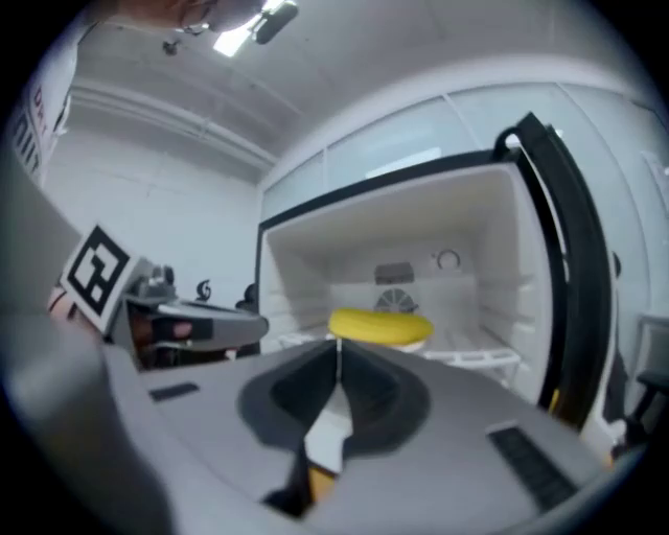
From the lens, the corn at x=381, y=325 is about 6.9 inches away.
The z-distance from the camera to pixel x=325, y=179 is 46.2 inches.
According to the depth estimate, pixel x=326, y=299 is 15.7 inches from the camera.
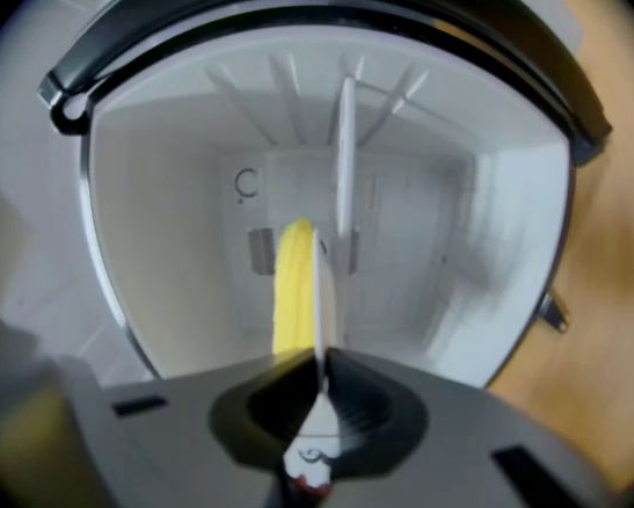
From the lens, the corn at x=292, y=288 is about 5.1 inches away.
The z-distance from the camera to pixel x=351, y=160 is 4.1 inches.
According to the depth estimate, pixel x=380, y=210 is 10.8 inches from the camera.
